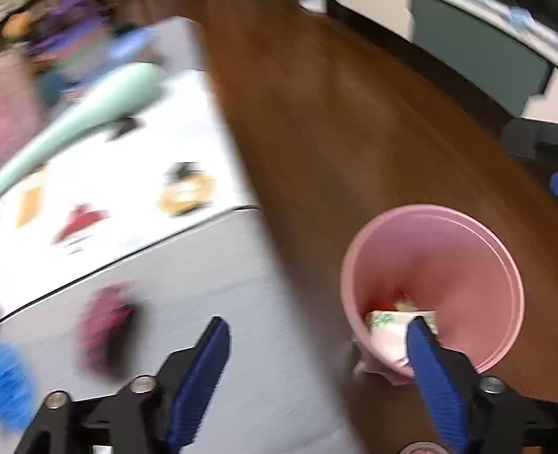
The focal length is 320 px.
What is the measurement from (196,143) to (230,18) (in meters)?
2.00

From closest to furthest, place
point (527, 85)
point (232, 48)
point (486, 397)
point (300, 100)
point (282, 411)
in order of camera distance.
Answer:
point (486, 397)
point (282, 411)
point (527, 85)
point (300, 100)
point (232, 48)

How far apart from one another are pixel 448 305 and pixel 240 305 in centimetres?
43.7

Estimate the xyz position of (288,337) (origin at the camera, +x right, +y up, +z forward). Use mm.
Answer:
(6, -78, 219)

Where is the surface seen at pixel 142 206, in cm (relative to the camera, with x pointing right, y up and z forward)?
(-14.0, 2.2, 31.0)

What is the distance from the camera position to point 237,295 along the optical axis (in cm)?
24.3

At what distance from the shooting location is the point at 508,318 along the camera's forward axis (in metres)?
0.33

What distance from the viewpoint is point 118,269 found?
0.27 m

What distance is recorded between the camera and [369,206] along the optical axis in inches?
31.22

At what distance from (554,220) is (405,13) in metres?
0.91

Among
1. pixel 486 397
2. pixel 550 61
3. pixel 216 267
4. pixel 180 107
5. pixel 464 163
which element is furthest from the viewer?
pixel 464 163

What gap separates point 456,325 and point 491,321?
0.12 m

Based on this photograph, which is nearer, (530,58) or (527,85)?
(530,58)

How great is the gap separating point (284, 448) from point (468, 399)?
15.7 centimetres

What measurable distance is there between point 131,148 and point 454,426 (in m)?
0.41

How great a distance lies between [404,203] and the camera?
0.79m

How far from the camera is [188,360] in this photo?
86 mm

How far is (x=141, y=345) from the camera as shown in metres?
0.23

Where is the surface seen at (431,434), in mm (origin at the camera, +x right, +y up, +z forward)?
(280, -399, 469)

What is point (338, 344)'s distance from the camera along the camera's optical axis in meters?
0.60

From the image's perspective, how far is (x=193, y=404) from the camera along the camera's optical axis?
0.08m

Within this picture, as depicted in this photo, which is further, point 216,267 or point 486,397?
point 216,267

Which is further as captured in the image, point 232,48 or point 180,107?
point 232,48
